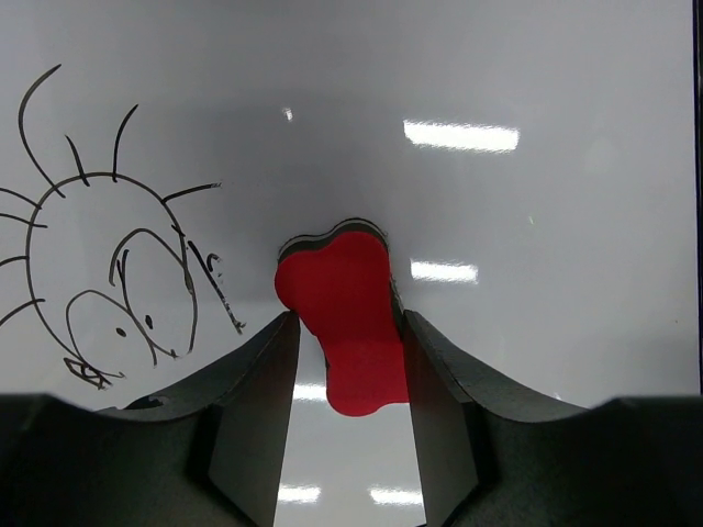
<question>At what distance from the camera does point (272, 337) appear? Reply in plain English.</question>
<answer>Point (272, 337) appears at a camera distance of 11.4 cm.</answer>
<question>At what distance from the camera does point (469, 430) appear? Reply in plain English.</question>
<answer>Point (469, 430) appears at a camera distance of 6.5 cm.</answer>
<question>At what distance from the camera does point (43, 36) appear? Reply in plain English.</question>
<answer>Point (43, 36) appears at a camera distance of 12.5 cm.</answer>
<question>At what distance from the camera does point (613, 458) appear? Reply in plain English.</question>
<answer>Point (613, 458) appears at a camera distance of 3.5 cm.</answer>
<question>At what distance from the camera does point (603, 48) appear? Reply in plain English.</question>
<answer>Point (603, 48) appears at a camera distance of 13.4 cm.</answer>
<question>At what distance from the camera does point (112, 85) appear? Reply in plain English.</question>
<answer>Point (112, 85) appears at a camera distance of 13.2 cm.</answer>
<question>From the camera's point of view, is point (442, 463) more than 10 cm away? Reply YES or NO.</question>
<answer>NO.</answer>
